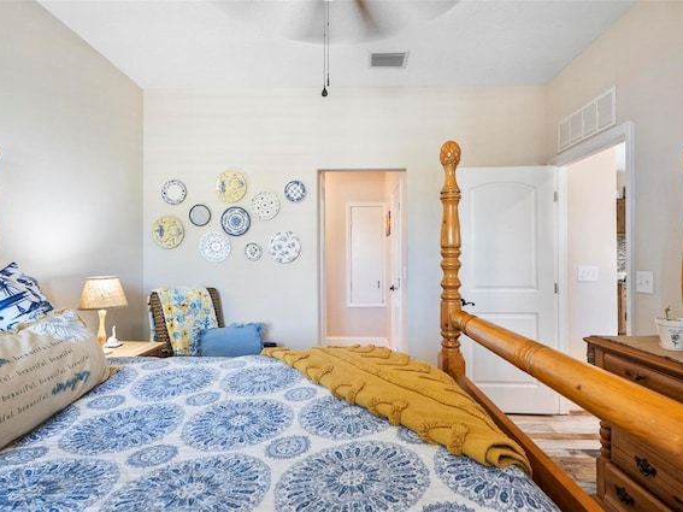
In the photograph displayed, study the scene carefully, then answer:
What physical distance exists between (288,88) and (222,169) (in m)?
0.93

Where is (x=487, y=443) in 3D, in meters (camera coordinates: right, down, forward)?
(0.31, 0.40, 0.72)

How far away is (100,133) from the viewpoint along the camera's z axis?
2.47 metres

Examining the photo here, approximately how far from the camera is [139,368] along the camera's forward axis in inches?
52.9

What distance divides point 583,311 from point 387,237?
89.4 inches

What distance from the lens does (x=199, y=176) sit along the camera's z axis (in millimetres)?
2981

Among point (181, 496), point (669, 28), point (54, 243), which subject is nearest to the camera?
point (181, 496)

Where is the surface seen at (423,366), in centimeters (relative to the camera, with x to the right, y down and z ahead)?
(32, 43, 130)

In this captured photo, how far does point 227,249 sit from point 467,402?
248 cm

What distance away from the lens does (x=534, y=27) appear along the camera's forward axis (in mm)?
2153

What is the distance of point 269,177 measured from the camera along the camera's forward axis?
2.97 meters

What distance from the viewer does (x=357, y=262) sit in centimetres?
469

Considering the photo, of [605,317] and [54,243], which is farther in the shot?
[605,317]

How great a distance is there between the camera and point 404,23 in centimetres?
192

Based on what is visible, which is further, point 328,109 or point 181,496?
point 328,109

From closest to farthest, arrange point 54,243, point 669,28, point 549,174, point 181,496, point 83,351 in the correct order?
1. point 181,496
2. point 83,351
3. point 669,28
4. point 54,243
5. point 549,174

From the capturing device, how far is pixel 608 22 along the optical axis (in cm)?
210

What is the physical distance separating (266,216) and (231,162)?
585 millimetres

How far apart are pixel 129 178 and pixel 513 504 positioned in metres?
3.24

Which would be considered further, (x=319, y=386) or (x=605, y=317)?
(x=605, y=317)

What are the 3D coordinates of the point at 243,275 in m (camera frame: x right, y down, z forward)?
(-0.88, 0.17, 2.98)

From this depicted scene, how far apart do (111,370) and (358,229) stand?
366 cm

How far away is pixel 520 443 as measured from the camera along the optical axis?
91cm
